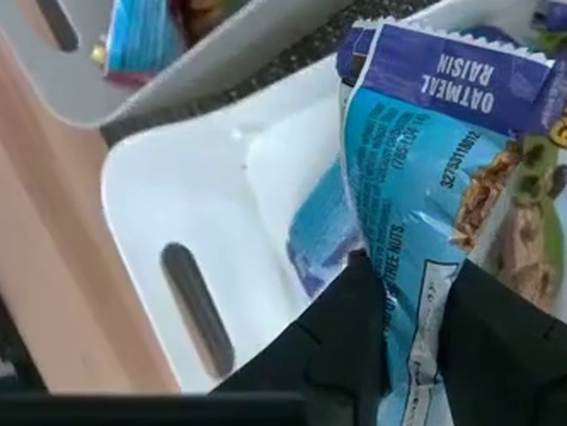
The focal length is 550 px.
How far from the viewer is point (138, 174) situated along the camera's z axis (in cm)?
20.6

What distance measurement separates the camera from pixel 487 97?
83mm

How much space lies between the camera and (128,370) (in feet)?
1.13

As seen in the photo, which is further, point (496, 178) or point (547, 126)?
point (547, 126)

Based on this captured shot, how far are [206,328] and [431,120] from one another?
162mm

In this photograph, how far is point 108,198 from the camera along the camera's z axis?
20.5cm

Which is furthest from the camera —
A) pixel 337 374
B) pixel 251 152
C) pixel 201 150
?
pixel 251 152

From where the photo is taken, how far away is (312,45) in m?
0.24

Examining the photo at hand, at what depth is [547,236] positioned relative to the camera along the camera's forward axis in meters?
0.18

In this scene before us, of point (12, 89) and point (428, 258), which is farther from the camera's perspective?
point (12, 89)

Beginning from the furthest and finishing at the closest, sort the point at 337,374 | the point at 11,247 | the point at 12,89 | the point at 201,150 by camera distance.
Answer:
the point at 11,247, the point at 12,89, the point at 201,150, the point at 337,374

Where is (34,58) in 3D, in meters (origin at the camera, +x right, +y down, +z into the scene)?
(-0.089, -0.057, 0.215)

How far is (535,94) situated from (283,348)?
0.05 meters

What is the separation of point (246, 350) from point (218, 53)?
0.12m

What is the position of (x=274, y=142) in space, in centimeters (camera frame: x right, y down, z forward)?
(-0.3, -3.2, 25.1)

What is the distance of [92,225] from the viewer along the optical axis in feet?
1.08

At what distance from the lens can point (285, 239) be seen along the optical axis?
0.26 m

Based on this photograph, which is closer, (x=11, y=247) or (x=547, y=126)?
(x=547, y=126)

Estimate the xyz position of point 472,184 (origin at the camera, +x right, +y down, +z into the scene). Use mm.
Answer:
(29, -4, 82)

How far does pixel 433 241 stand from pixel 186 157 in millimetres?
148

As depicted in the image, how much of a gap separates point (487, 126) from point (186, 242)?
0.17 metres

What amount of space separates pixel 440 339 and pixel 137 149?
0.450ft

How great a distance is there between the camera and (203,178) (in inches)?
9.21
